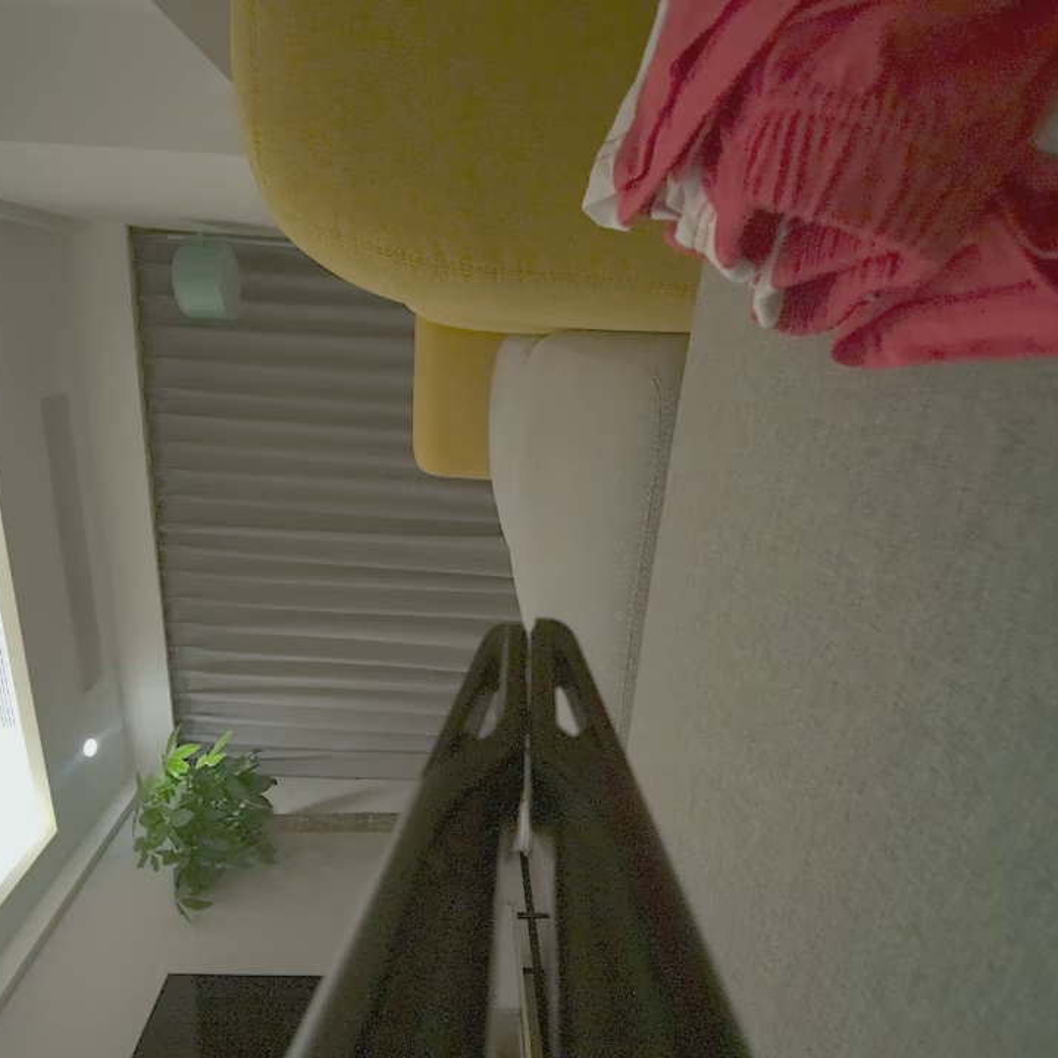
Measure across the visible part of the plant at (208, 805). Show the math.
Real size ~ 70.6 cm
Endpoints: (138, 856), (258, 770)
Size in pixels = sqrt((258 - 138)**2 + (856 - 770)**2) = 148 px
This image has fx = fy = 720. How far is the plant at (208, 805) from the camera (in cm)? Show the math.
Distance from the camera = focal length * real size / size in pixels = 720 * 70.6 / 148 = 343.5 cm
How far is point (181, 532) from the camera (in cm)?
398.8
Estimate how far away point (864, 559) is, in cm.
20.8
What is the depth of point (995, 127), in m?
0.104
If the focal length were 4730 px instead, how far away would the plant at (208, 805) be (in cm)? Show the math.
Distance from the camera = focal length * real size / size in pixels = 4730 * 70.6 / 148 = 2256.3 cm
